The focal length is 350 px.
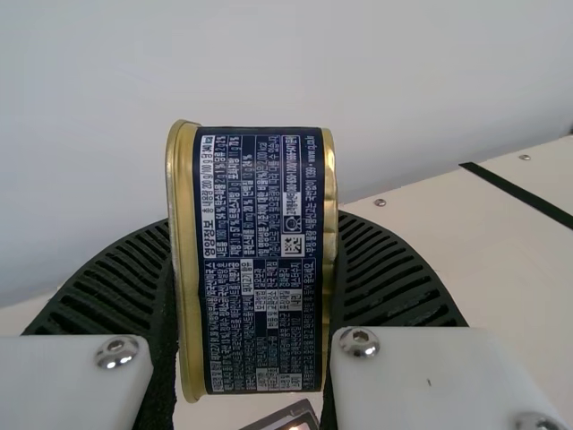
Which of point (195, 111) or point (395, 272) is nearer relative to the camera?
point (395, 272)

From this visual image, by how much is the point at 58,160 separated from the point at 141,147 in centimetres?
7.7

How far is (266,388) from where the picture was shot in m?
0.11

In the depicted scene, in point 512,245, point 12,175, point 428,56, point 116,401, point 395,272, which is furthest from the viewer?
point 428,56

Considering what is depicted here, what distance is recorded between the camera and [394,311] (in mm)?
83

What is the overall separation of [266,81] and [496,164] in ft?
1.14

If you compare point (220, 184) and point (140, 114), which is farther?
point (140, 114)

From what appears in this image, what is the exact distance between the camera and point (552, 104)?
1.939ft

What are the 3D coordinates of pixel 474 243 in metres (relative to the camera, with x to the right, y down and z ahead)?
(0.201, 0.036, 0.373)

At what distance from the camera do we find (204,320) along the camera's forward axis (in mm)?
101

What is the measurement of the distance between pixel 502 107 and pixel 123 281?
61.7cm

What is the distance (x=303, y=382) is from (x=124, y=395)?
0.06 metres

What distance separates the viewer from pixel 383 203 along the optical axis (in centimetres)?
44.1

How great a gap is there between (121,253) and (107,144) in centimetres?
29.3

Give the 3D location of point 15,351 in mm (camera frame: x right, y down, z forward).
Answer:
(-51, 27, 65)

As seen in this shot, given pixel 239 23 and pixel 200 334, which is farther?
pixel 239 23

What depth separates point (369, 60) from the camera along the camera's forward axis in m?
0.41

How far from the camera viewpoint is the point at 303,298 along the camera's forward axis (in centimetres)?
10.2

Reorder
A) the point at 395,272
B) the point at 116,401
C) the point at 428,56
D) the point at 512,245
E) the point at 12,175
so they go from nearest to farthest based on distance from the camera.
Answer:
the point at 116,401
the point at 395,272
the point at 12,175
the point at 512,245
the point at 428,56

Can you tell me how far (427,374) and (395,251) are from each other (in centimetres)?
4.5

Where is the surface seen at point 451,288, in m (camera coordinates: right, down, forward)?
(0.156, 0.074, 0.328)

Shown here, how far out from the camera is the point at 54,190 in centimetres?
34.9

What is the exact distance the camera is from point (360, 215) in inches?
16.73
